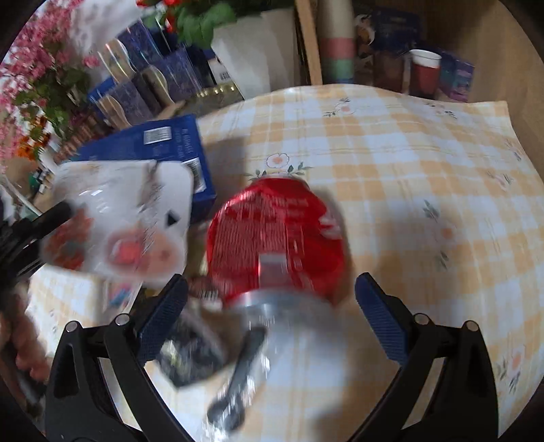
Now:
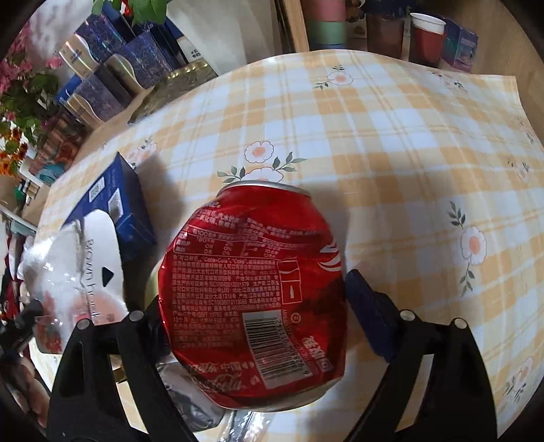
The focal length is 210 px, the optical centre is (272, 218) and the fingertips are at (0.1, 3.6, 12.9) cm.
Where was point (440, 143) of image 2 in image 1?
[421, 159]
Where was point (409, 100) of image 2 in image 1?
[399, 126]
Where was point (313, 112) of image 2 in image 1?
[322, 133]
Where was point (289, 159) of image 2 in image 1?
[300, 167]
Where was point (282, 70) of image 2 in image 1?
[299, 99]
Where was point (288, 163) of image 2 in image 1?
[299, 169]
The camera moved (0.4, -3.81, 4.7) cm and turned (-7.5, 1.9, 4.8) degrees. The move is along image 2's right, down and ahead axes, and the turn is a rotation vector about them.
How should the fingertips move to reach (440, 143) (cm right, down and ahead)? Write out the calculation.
Match in image 1: (421, 159)
Lens distortion: too large to triangulate
Depth by eye: about 13.8 cm
Right of the camera: about 15.6 cm
Down from the camera: about -6.9 cm
From the fingertips = (right, down, depth) - fingertips = (15.6, -6.9, 13.8) - (0.1, 3.6, 12.9) = (15.5, -10.5, 0.9) cm
Between the fingers? no
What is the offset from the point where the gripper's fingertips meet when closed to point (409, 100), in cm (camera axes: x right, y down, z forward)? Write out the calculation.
Match in image 1: (399, 126)
Lens distortion: too large to triangulate
Depth by eye: about 16.5 cm
Right of the camera: about 15.0 cm
Down from the camera: about -12.8 cm
From the fingertips = (right, down, depth) - fingertips = (15.0, -12.8, 16.5) - (0.1, 3.6, 12.9) = (14.9, -16.4, 3.6) cm
Between the fingers? no
